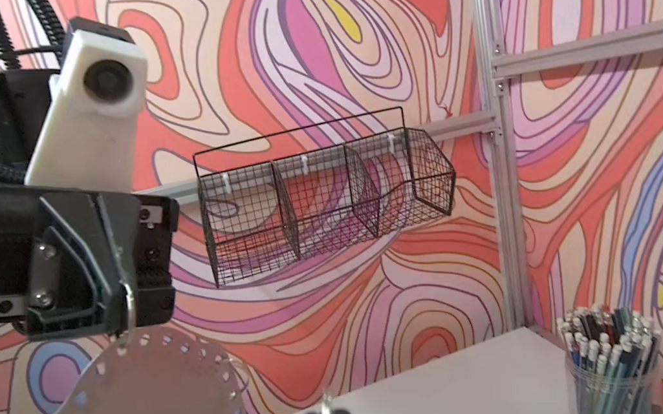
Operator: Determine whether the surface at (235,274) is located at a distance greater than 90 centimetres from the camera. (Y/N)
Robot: N.
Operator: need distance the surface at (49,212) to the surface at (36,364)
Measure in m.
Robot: Looks like 0.602 metres.
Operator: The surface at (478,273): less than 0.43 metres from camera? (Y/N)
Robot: N.
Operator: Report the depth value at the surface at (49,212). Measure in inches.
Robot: It's 8.0 inches away.
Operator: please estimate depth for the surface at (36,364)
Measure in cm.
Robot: I'd estimate 66.4 centimetres.
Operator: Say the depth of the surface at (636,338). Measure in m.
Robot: 0.439 metres, roughly.
